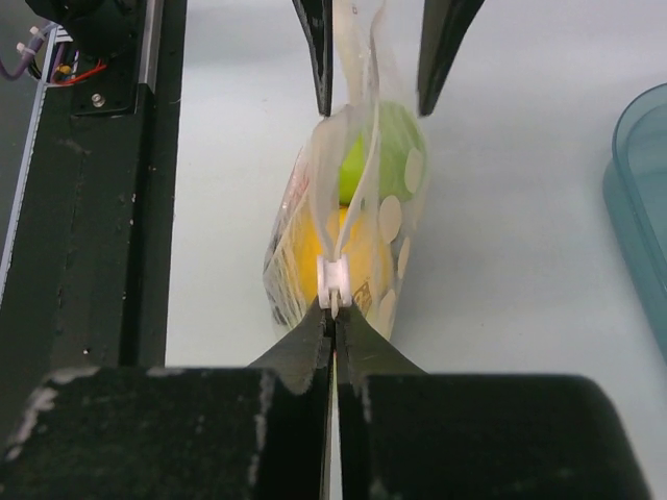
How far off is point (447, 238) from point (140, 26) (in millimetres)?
434

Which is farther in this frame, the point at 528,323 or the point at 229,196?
the point at 229,196

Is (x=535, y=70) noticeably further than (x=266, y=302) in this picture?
Yes

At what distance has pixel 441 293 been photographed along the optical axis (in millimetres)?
370

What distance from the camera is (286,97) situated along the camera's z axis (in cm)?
45.1

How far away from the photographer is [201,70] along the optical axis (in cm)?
47.0

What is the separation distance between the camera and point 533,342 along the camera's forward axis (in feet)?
1.154

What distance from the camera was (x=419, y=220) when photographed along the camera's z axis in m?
0.388

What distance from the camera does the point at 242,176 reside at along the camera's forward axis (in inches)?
16.54

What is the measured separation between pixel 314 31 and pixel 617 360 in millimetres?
360

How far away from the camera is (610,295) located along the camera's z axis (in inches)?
14.26

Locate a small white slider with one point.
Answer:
(334,281)

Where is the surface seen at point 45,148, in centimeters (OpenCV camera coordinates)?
(-31.9, -11.4, 43.8)

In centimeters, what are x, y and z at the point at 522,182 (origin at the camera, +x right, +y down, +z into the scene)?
(18.4, -7.0, 40.4)

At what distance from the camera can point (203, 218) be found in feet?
1.335

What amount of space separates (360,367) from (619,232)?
15.32 inches

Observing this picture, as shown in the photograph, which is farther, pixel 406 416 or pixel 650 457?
pixel 650 457
